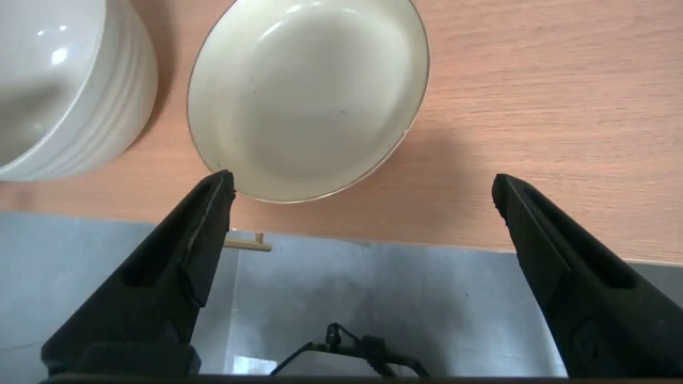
Who is nearer to the camera, the bowl near column 64, row 86 or the dish near column 310, row 96? -> dish
From where the camera stands, is the spot at column 660, row 210 or the spot at column 121, row 178 closer? -> spot at column 660, row 210
Is it the spot at column 50, row 269 or the spot at column 470, row 98 that's farther from the camera? -> spot at column 50, row 269
I'm wondering how far the spot at column 50, row 269 is from the spot at column 363, row 20. In inches, please. Just the number. -> 24.4
How far does the camera sit from the spot at column 134, row 157? In inches, please. Just the number. -> 9.5
Depth to the spot at column 363, row 20, please. In inches, please. Just the number. -> 8.6
At what distance from the camera does the spot at column 342, row 73 appear? In inches, please. Just the number. -> 8.4
